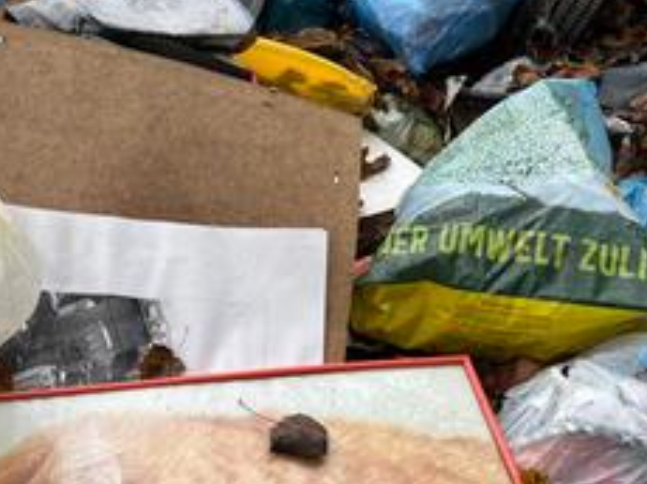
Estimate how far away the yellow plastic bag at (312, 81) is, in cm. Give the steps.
Edge pixels: (233, 54), (374, 102)
Physical span ≈ 34.7 cm
Apparent span = √((374 − 233)² + (102 − 54)²) = 149 px
Focal length ≈ 1180 px
Distance from the camera = focal length × physical span ÷ apparent span = 1180 × 34.7 ÷ 149 = 274.8 cm
